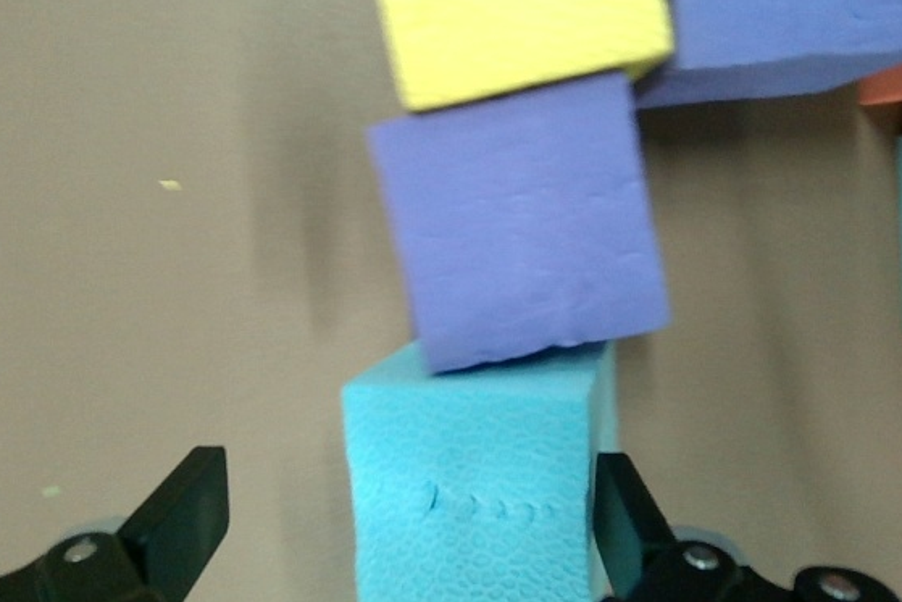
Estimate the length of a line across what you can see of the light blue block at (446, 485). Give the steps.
Actual size ~ 5.5 cm
Endpoints: (350, 485), (594, 485)
Size in pixels = 594 - 350 = 244 px
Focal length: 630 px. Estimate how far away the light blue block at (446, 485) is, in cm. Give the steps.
Distance = focal length * actual size / size in pixels = 630 * 5.5 / 244 = 14.2 cm
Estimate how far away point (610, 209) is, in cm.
14.0
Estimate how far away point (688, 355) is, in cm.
19.9
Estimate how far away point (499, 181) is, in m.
0.141
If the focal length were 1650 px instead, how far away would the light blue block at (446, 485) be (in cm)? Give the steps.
Distance = focal length * actual size / size in pixels = 1650 * 5.5 / 244 = 37.2 cm
